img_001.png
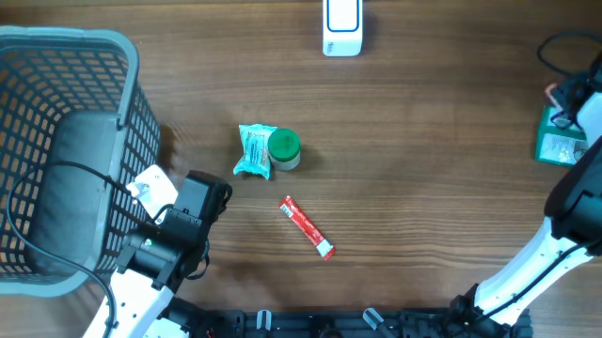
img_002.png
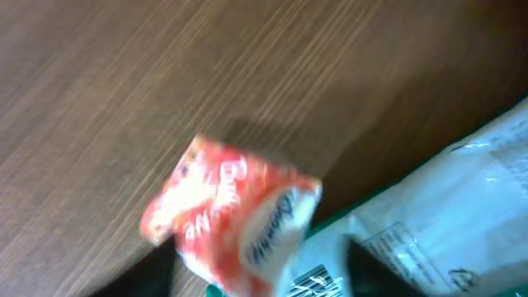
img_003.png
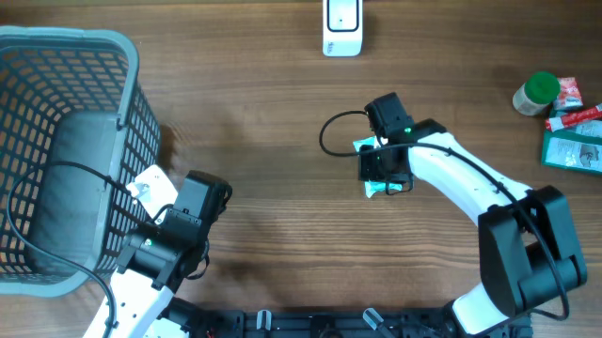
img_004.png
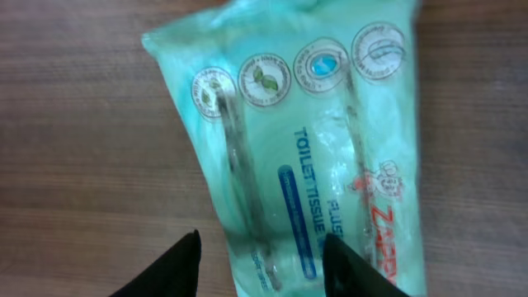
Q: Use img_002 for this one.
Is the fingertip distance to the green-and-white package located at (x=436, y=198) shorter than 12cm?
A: yes
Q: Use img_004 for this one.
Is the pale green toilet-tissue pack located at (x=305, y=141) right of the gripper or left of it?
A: right
